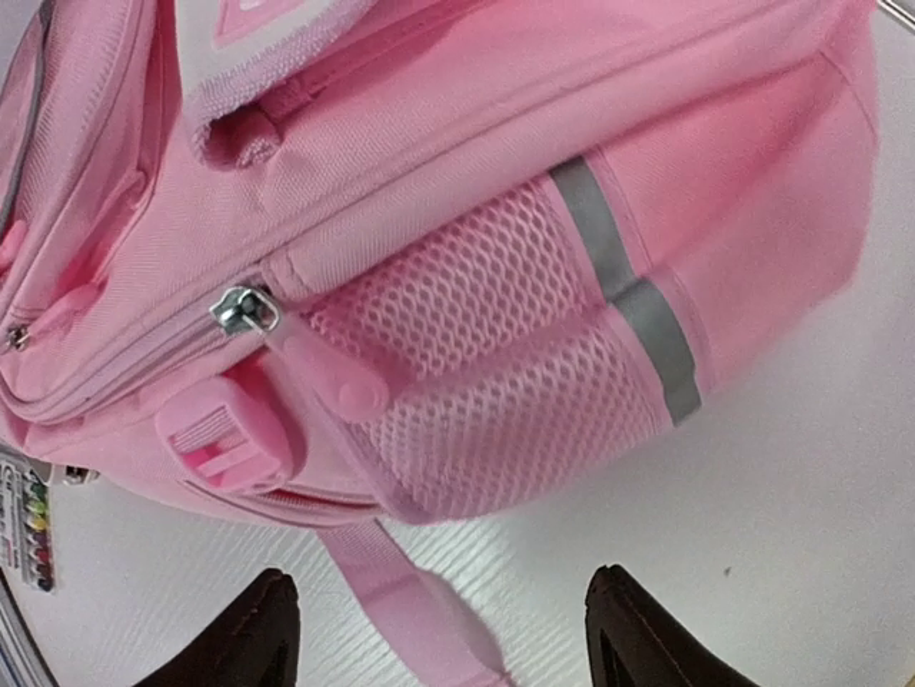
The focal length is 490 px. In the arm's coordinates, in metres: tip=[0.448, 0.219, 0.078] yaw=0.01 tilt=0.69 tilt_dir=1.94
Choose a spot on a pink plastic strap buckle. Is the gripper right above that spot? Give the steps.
Pink plastic strap buckle: pixel (218, 430)
Going straight down, the gripper lands at: (515, 521)
Offset right in the image ≈ -0.064 m
Offset up in the image ≈ 0.034 m
Image right, in the arm's axes = (cos(yaw), sin(yaw)) = (cos(0.01), sin(0.01)) = (1.000, 0.010)
Image up, in the arm's axes = (-sin(yaw), cos(yaw)) = (-0.010, 1.000)
Move = offset right · image right + offset up · image up = -0.064 · (1.000, 0.010) + 0.034 · (-0.010, 1.000) = (-0.064, 0.033) m
Goal = tip + move = (0.448, 0.219) + (-0.064, 0.033) = (0.384, 0.252) m
Distance to move = √((-0.064)² + 0.033²) = 0.072 m
Lined up (within 0.02 m)? 0.072 ≥ 0.02, so no
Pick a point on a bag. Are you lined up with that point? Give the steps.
Bag: pixel (348, 261)
Going straight down, the gripper lands at: (515, 521)
Offset right in the image ≈ -0.018 m
Offset up in the image ≈ 0.068 m
Image right, in the arm's axes = (cos(yaw), sin(yaw)) = (cos(0.01), sin(0.01)) = (1.000, 0.010)
Image up, in the arm's axes = (-sin(yaw), cos(yaw)) = (-0.010, 1.000)
Move = offset right · image right + offset up · image up = -0.018 · (1.000, 0.010) + 0.068 · (-0.010, 1.000) = (-0.019, 0.068) m
Goal = tip + move = (0.448, 0.219) + (-0.019, 0.068) = (0.429, 0.287) m
Distance to move = √((-0.019)² + 0.068²) = 0.071 m
Lined up (within 0.02 m)? 0.071 ≥ 0.02, so no
